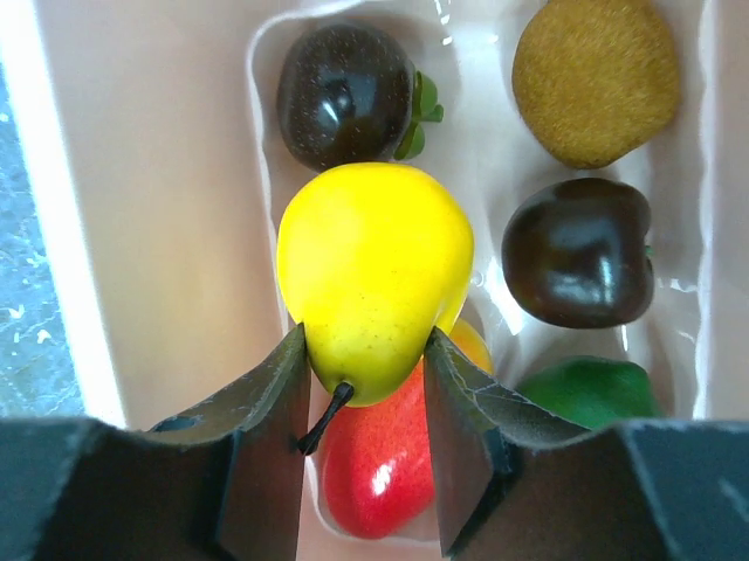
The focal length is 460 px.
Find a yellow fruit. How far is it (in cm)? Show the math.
Location: (376, 257)
Edges: (337, 168), (418, 359)
Size in pixels = √((418 − 337)² + (359 − 168)²) = 207 px
Real size ≈ 6.4 cm
Distance from the camera = focal length × real size / size in pixels = 460 × 6.4 / 207 = 14.2 cm
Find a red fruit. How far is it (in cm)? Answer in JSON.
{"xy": [378, 484], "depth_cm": 20.6}
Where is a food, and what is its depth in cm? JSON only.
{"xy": [597, 63], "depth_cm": 16.7}
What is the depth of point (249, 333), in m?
0.182
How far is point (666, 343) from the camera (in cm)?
23.0
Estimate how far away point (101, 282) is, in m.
0.116
